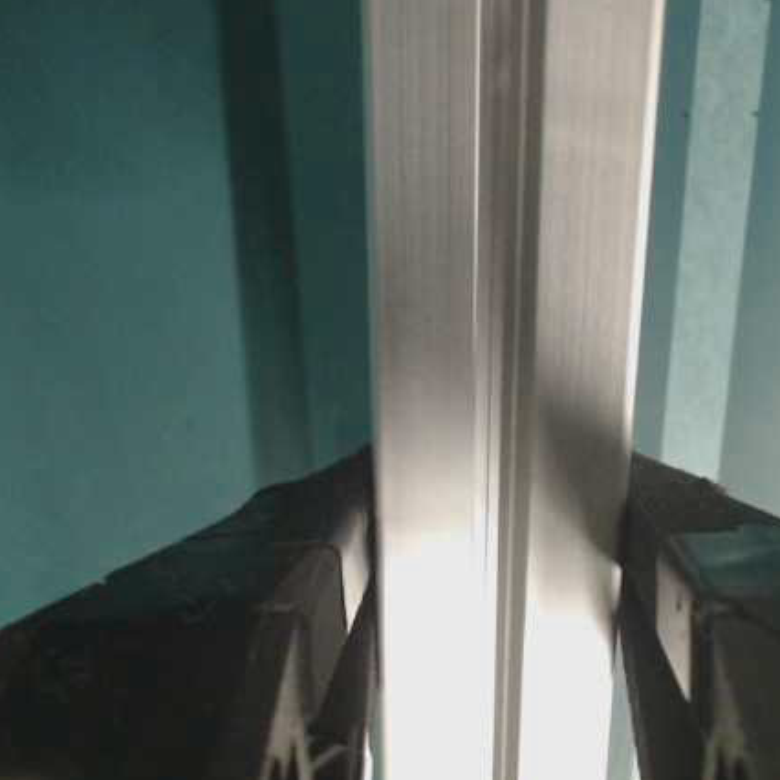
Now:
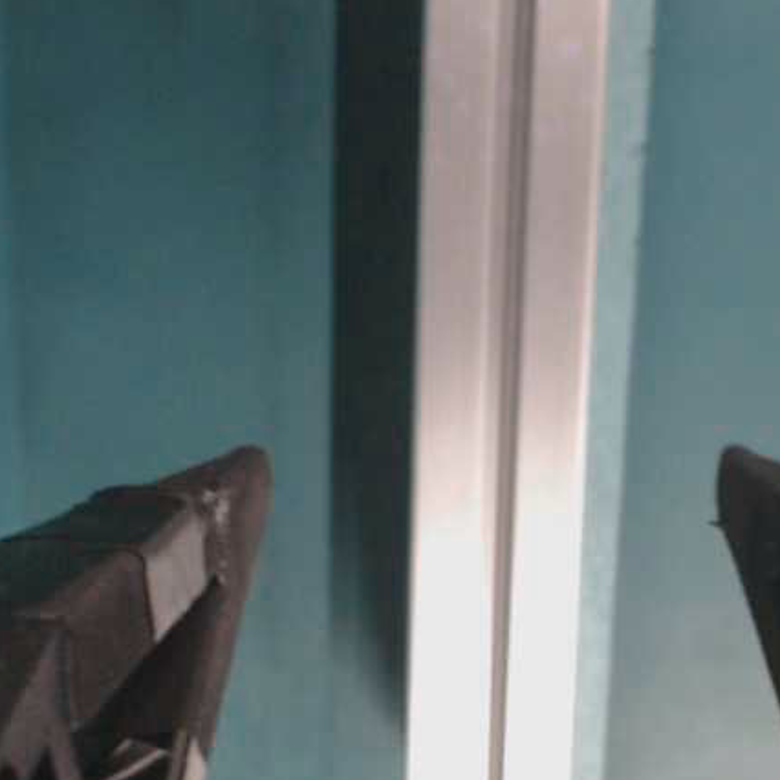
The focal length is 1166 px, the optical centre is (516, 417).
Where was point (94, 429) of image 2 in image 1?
[114, 345]
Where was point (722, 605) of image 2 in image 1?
out of view
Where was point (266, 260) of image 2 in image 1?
[299, 147]
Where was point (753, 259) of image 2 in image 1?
out of view
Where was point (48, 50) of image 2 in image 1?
out of view
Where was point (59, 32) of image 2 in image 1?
out of view
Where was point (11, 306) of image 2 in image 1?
out of view
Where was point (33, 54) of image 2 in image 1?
out of view
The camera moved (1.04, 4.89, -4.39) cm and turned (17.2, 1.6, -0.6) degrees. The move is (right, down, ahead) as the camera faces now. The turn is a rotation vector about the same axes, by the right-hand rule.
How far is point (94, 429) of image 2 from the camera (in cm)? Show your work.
Same point in image 1: (114, 345)
Lens distortion: small
Corrected for the turn = (114, 345) rotated by (-17.2, -1.6, 0.6) degrees = (65, 697)
Disparity in y = 697 - 429 = 268 px
Pixels from centre = 697 - 417 = 280 px
Depth = (focal length * move down - pixels from centre * move ahead) / disparity = (1166 * 4.89 - 280 * (-4.39)) / 268 = (5701.74 - (-1229.2)) / 268 = 6930.94 / 268 = 25.9 cm
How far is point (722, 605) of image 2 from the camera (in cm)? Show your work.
Same point in image 1: out of view, so can't triangulate
Depth by eye: about 26.9 cm
